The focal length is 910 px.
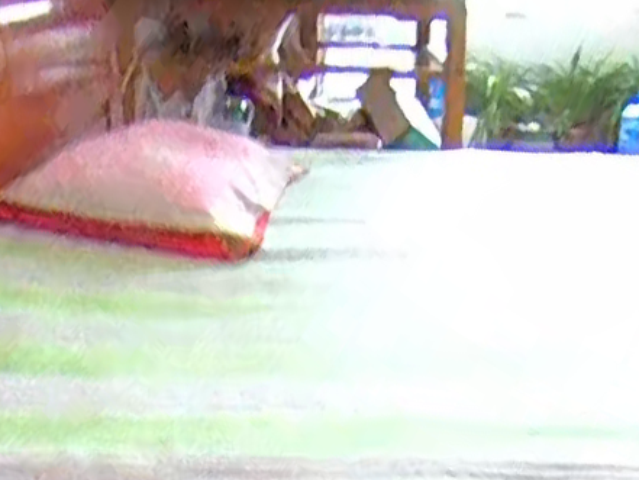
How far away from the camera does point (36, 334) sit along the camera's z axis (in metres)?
1.00

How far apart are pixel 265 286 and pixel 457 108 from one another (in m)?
1.58

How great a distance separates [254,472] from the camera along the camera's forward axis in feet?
2.36

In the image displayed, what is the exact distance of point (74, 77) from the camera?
1.86 metres

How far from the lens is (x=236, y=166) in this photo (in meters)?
1.58

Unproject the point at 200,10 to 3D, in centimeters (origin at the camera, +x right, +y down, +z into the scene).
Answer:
(-35.6, -68.6, 271.8)

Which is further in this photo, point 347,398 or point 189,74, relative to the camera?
point 189,74

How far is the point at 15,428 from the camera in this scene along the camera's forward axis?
78.8 centimetres

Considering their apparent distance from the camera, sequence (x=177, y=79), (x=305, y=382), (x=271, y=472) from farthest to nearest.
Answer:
(x=177, y=79), (x=305, y=382), (x=271, y=472)

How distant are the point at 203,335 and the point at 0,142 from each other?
75.6cm

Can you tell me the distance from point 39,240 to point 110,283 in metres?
0.14

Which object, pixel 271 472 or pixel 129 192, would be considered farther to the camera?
pixel 129 192

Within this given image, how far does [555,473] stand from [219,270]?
0.63 metres

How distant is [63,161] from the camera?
142.2 cm

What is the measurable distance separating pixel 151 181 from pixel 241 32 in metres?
1.60

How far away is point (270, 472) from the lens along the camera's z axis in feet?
2.36

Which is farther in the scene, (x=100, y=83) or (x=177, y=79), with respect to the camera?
(x=177, y=79)

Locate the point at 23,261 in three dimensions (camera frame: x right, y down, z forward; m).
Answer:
(-0.395, 0.029, 1.216)

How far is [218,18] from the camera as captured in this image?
2827 millimetres

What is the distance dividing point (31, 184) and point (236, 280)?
41.5cm

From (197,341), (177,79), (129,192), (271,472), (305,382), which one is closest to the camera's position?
(271,472)

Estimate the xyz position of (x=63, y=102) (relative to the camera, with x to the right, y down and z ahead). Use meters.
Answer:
(-0.494, -0.265, 1.752)

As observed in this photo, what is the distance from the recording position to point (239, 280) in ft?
4.08
